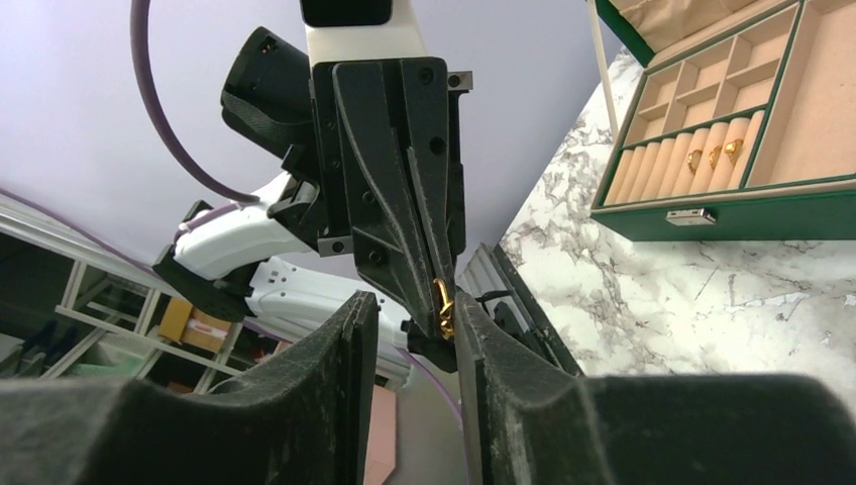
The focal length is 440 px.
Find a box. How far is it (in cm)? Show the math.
Location: (191, 327)
Edges: (163, 314), (224, 338)
Apparent size = √((224 − 163)² + (338 − 314)²) = 66 px
True size ≈ 34.7 cm
Distance = focal length × true size ÷ apparent size = 440 × 34.7 ÷ 66 = 231.3 cm
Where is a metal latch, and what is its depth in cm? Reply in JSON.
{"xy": [690, 216], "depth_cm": 32.1}
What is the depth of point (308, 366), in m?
0.083
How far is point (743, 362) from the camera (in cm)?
29.9
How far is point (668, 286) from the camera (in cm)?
38.4
